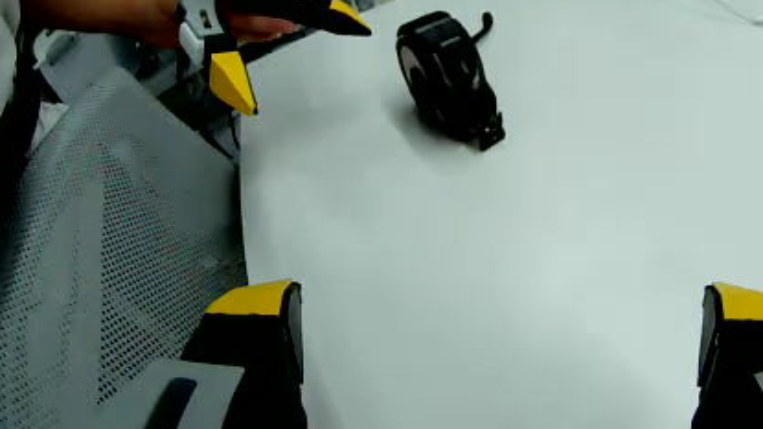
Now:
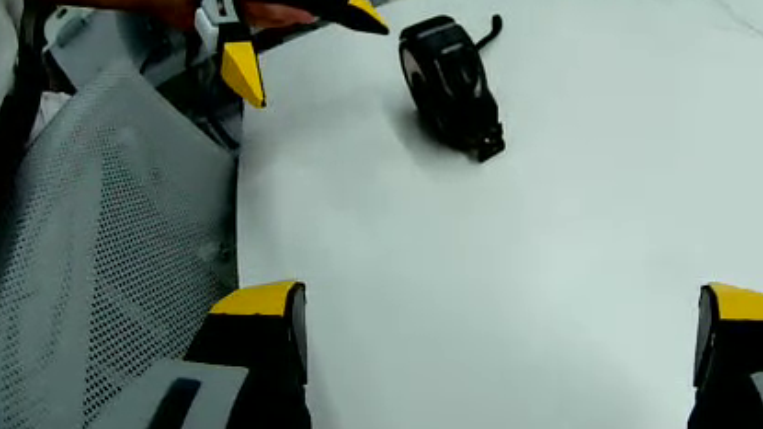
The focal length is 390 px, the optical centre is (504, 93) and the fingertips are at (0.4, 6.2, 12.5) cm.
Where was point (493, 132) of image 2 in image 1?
[492, 121]
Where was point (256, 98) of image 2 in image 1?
[248, 107]
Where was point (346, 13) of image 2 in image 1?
[330, 20]
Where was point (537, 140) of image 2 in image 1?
[535, 129]
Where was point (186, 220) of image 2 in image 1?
[190, 228]
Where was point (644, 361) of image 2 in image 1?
[646, 357]
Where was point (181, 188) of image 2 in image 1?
[182, 196]
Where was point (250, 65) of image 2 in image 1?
[240, 74]
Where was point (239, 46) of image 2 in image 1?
[227, 56]
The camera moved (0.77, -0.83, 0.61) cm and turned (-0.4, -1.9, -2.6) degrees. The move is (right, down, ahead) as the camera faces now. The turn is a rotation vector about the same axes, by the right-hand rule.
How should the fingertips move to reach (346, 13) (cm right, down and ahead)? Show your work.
In image 1: (330, 20)
Lens distortion: too large to triangulate
Depth ≈ 29.8 cm
Right of the camera ≈ -13.0 cm
Down from the camera ≈ -6.6 cm
Offset = (right, down, depth) − fingertips = (-13.0, -6.6, 29.8) − (0.4, 6.2, 12.5) = (-13.4, -12.8, 17.3) cm
Between the fingers? no
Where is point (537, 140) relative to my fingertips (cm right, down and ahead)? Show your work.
In image 1: (535, 129)
Lens distortion: small
With the camera's turn undone = (535, 129) rotated by (0.4, 1.9, 2.6) degrees = (546, 128)
Parallax in y = 128 − 140 = -12 px
Pixels from centre = 128 − 93 = 35 px
Depth = (focal length × move down − pixels from centre × move ahead) ÷ parallax = (390 × (-0.83) − 35 × 0.61) ÷ (-12) = (-323.7 − 21.35) ÷ (-12) = -345.05 ÷ (-12) = 28.8 cm
Right of the camera = (x − centre x) × depth ÷ focal length = (537 − 504) × 28.8 ÷ 390 = 2.4 cm
Down from the camera = (y − centre y) × depth ÷ focal length = (140 − 93) × 28.8 ÷ 390 = 3.5 cm
Offset = (right, down, depth) − fingertips = (2.4, 3.5, 28.8) − (0.4, 6.2, 12.5) = (2.0, -2.7, 16.3) cm
Between the fingers? no
